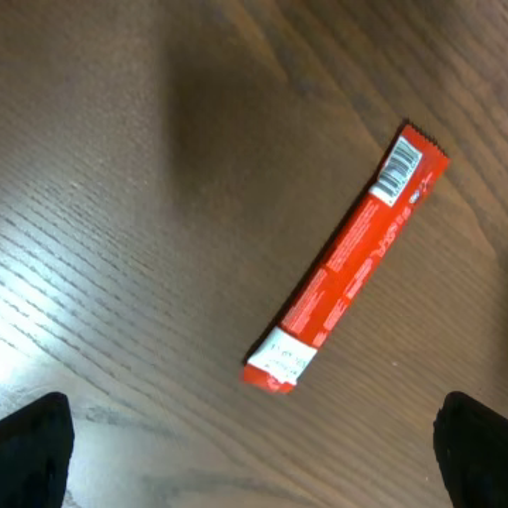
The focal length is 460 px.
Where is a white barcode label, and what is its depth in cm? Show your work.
Position in the image: (402, 162)
Edge pixels: (380, 198), (412, 146)
Size in the image = sqrt((412 - 380)**2 + (198 - 146)**2) = 61 px
Actual size ~ 3.1 cm
Distance from the camera = focal length * actual size / size in the image = 460 * 3.1 / 61 = 23.4 cm
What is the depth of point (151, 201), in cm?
21.9
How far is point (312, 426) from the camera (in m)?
0.27
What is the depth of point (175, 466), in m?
0.26
